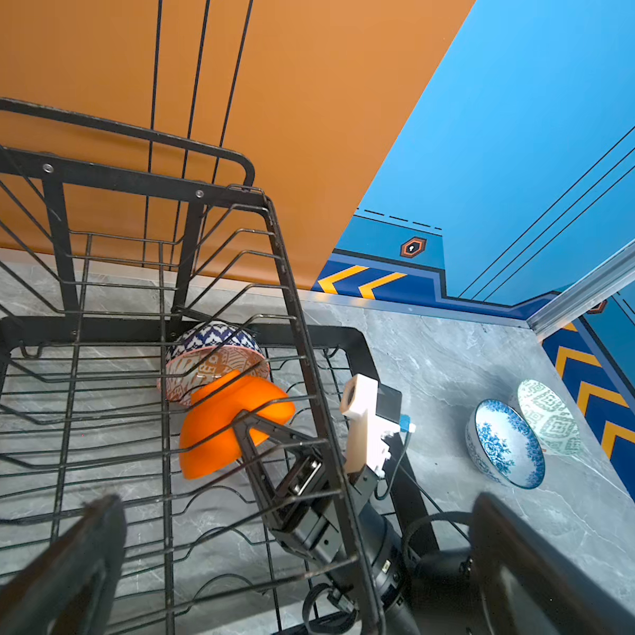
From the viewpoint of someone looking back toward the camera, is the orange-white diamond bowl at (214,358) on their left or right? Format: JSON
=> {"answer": "right"}
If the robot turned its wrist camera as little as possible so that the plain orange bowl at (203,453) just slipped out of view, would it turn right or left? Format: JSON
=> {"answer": "right"}
